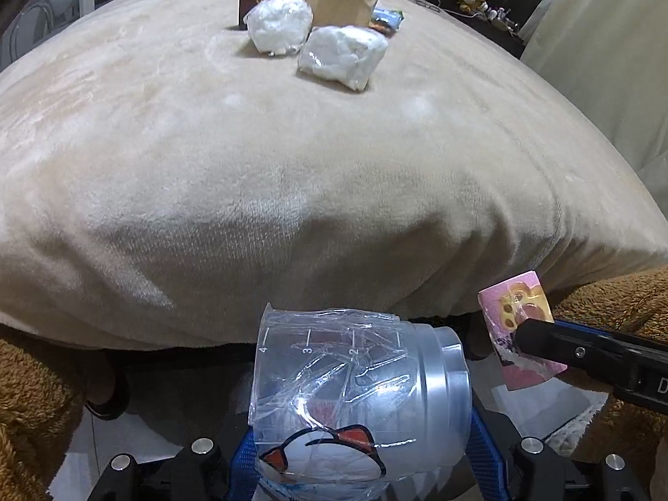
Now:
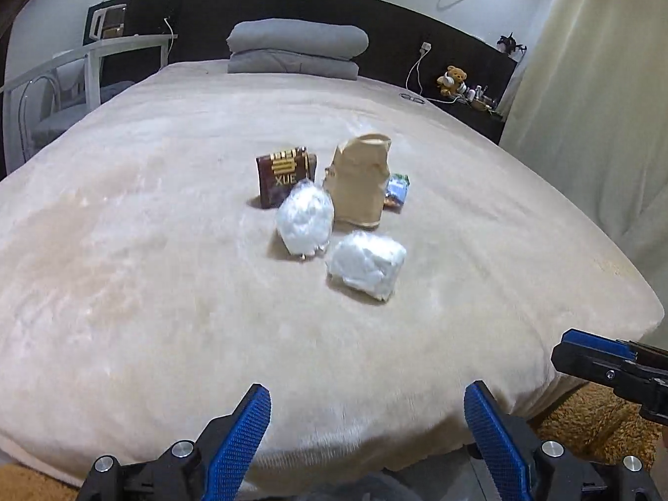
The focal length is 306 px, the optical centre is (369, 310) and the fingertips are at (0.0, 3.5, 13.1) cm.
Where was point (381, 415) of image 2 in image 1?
[335, 187]
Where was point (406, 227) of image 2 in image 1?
[395, 49]
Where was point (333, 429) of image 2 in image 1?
[265, 194]
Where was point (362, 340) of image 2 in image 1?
[324, 112]
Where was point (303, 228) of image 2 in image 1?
[275, 25]
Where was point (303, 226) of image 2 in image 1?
[275, 23]
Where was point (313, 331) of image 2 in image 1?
[266, 101]
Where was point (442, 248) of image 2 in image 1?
[435, 73]
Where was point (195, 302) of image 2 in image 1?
[144, 88]
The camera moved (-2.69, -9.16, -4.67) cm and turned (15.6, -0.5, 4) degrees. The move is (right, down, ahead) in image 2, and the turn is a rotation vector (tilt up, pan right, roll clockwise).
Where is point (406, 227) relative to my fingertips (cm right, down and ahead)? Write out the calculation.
Same point in image 1: (395, 49)
Lens distortion: too large to triangulate
Estimated depth ≈ 30.7 cm
Right of the camera ≈ 3.8 cm
Down from the camera ≈ -8.5 cm
Offset = (right, down, depth) − fingertips = (3.8, -8.5, 30.7) − (0.0, 3.5, 13.1) = (3.8, -12.0, 17.6) cm
Would closing now pinch that exact spot? no
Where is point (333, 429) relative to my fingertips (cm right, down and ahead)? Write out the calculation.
Same point in image 1: (265, 194)
Lens distortion: too large to triangulate
Estimated depth ≈ 18.7 cm
Right of the camera ≈ -2.3 cm
Down from the camera ≈ 7.7 cm
Offset = (right, down, depth) − fingertips = (-2.3, 7.7, 18.7) − (0.0, 3.5, 13.1) = (-2.3, 4.2, 5.6) cm
Would closing now pinch that exact spot? no
